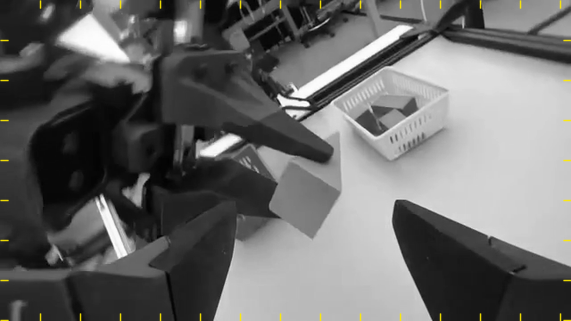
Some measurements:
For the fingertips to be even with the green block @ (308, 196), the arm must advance 1.9 centimeters.
